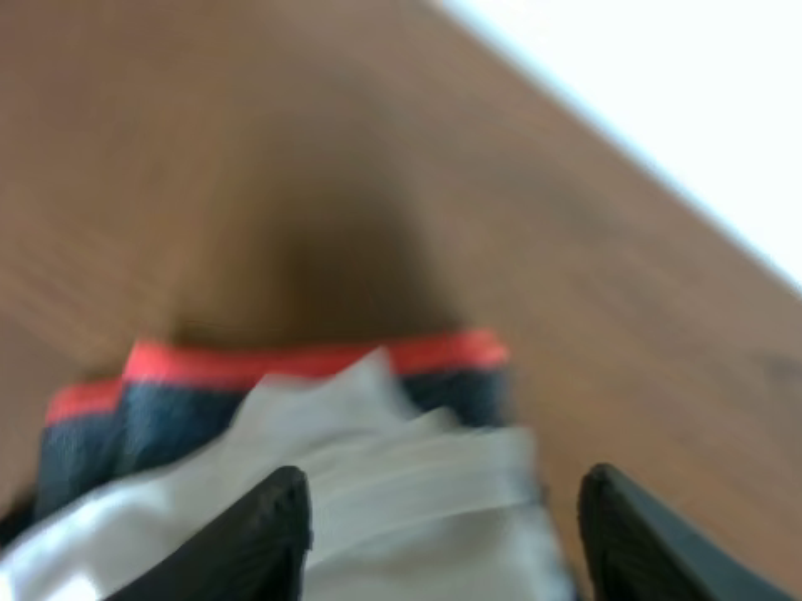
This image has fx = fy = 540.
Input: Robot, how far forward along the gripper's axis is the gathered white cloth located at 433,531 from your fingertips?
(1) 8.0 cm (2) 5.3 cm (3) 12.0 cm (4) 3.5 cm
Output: 1
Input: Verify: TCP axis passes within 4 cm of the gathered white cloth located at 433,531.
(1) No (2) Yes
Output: 1
